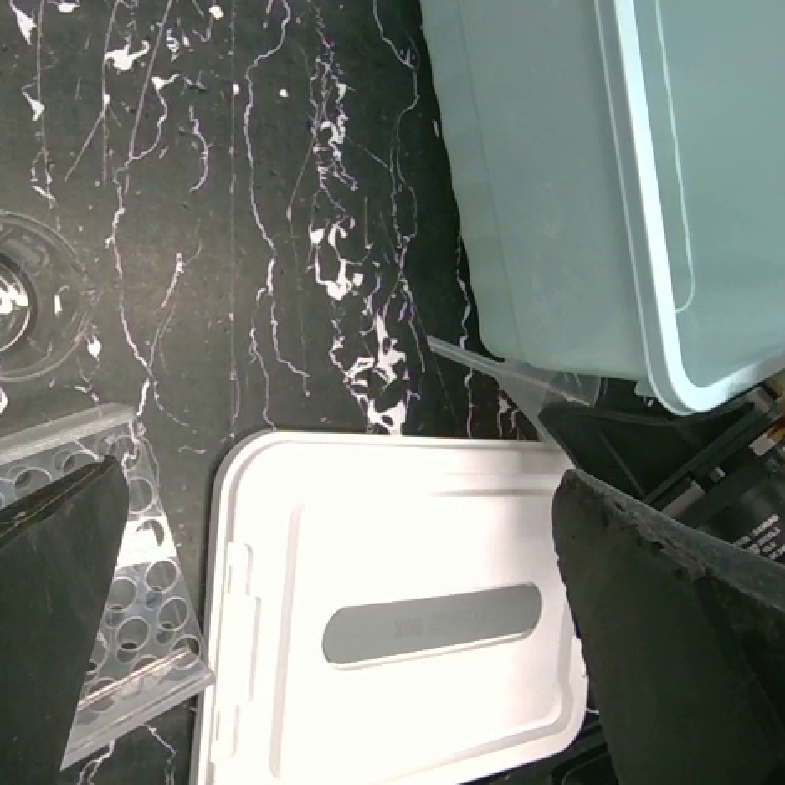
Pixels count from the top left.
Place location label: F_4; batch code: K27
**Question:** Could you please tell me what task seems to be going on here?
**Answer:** The gripper seems to be reaching toward a white plastic lid, perhaps to pick it up.

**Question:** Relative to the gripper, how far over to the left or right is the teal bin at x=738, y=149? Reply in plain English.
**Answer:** 25.4 cm to the right, more or less.

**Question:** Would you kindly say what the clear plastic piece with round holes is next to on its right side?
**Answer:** It is next to the white rectangular lid.

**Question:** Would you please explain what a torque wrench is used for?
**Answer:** A torque wrench is used to tighten a bolt or nut to a specific torque.

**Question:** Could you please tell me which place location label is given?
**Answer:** The place location label is F_4.

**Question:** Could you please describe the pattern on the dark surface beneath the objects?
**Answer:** It has a marble-like pattern of thin, jagged white veins and patches on black.

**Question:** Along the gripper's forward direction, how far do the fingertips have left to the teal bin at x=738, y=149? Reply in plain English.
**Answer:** Still 33.0 cm.

